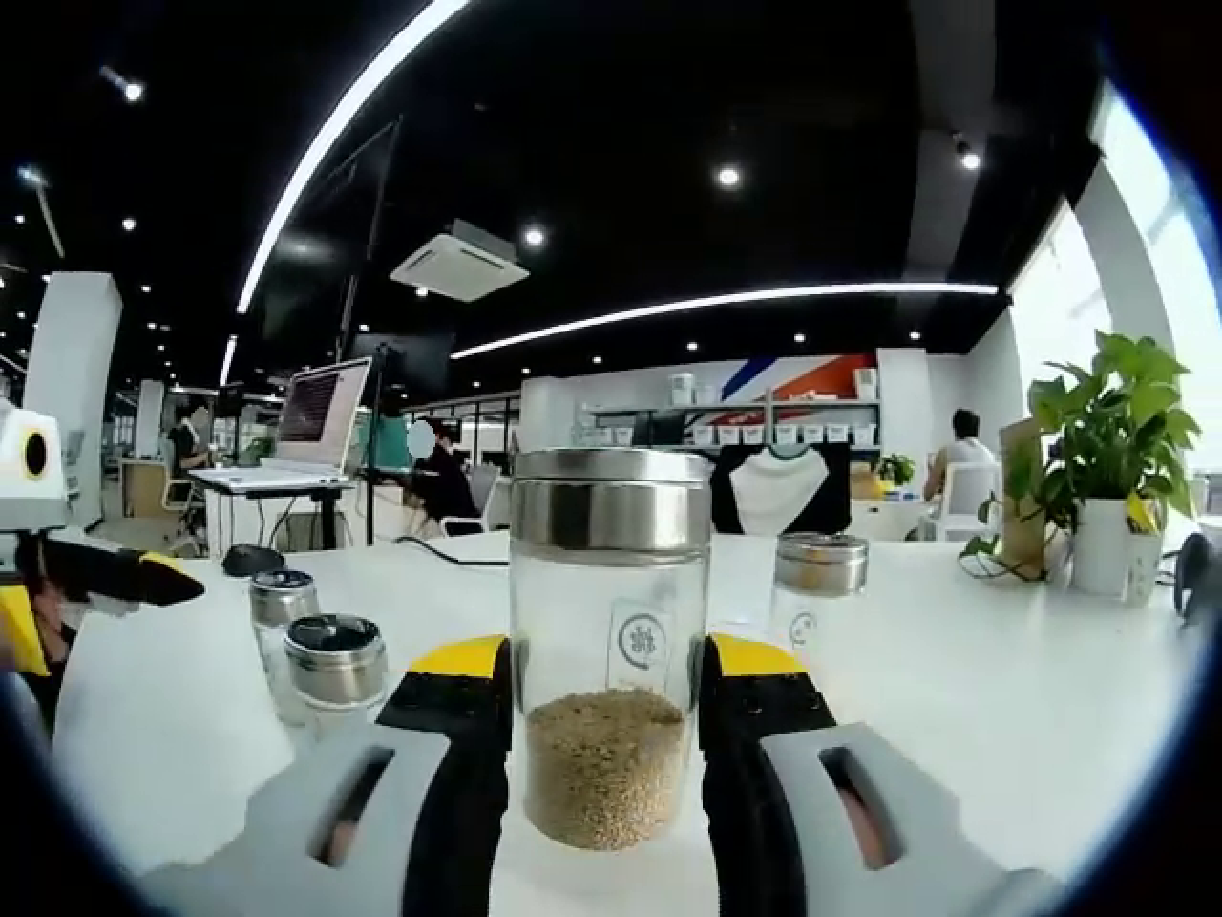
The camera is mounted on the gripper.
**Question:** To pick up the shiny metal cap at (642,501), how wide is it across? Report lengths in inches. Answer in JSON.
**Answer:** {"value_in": 0.8}

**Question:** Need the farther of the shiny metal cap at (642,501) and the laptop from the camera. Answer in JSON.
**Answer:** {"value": "laptop"}

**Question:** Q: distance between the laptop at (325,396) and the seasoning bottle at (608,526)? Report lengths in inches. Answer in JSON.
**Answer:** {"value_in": 34.2}

